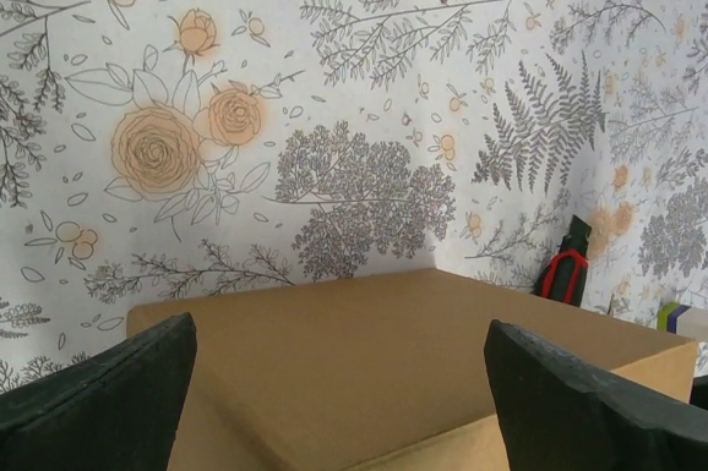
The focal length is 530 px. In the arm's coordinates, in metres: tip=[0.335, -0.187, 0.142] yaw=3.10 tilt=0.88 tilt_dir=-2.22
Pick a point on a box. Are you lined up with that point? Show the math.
Box: at (339, 459)
Going straight down, the gripper lands at: (189, 266)
Gap right in the image ≈ -0.015 m (measured in the arm's xy plane; from this camera angle, the point appears right of the landing spot)
Gap up in the image ≈ -0.023 m
Image right, in the arm's axes = (cos(yaw), sin(yaw)) = (cos(3.10), sin(3.10)) = (-0.999, 0.042)
Image up, in the arm's axes = (-sin(yaw), cos(yaw)) = (-0.042, -0.999)
Move = gap right · image right + gap up · image up = -0.015 · (-0.999, 0.042) + (-0.023) · (-0.042, -0.999) = (0.016, 0.022) m
Goal = tip + move = (0.335, -0.187) + (0.016, 0.022) = (0.351, -0.165) m
Distance to move = √(0.016² + 0.022²) = 0.027 m
Lined up (within 0.02 m)? 0.027 ≥ 0.02, so no
